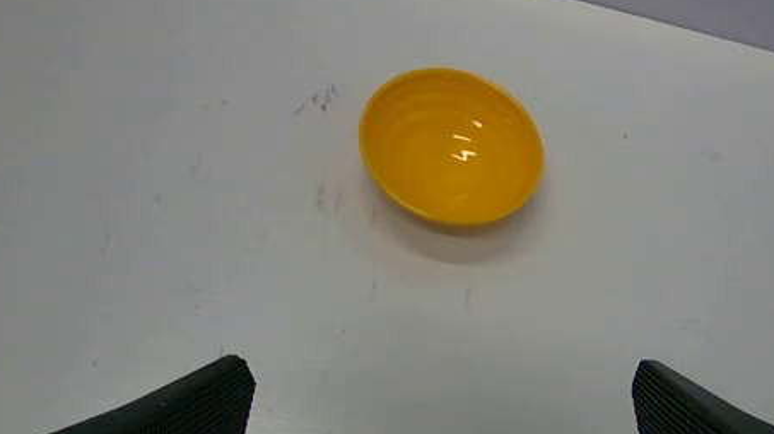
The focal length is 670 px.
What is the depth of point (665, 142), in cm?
55.7
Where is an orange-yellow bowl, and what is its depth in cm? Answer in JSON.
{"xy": [451, 144], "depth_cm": 48.6}
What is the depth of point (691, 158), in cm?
55.7
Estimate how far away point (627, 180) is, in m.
0.532
